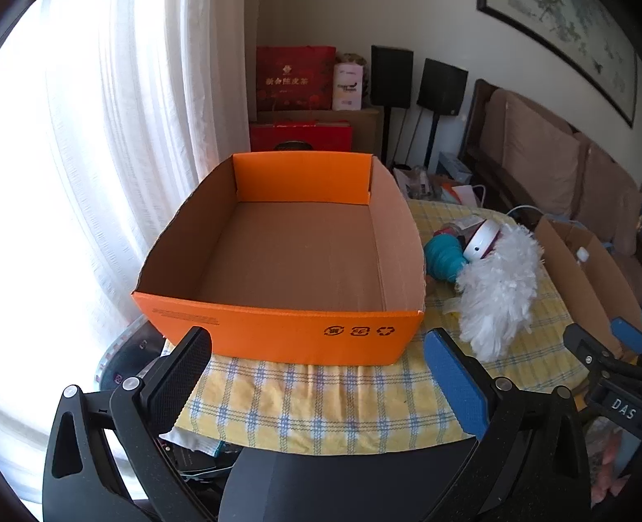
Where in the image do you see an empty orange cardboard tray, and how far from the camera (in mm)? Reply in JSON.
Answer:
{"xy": [274, 338], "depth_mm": 194}

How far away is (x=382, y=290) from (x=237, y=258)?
0.198m

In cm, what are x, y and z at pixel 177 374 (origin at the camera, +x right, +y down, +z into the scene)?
(-5.0, 4.0, 7.1)

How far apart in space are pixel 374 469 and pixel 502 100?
127.5 centimetres

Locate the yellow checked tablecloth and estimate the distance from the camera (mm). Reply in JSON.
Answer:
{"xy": [319, 408], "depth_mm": 202}

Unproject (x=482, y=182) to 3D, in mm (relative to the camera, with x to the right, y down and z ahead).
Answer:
(641, -306, 823)

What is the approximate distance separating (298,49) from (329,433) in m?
0.827

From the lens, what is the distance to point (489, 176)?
2.531 ft

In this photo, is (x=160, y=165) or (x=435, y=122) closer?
(x=160, y=165)

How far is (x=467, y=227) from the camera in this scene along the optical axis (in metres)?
0.354

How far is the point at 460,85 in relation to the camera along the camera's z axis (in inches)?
28.22

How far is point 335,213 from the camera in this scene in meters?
0.415

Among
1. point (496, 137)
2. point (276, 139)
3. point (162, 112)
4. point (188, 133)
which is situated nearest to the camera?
point (162, 112)

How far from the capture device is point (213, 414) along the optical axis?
0.626 ft

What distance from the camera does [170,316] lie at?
185mm

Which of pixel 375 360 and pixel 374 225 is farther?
pixel 374 225

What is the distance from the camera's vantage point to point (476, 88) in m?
0.816

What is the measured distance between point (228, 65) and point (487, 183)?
924 mm

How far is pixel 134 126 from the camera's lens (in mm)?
270
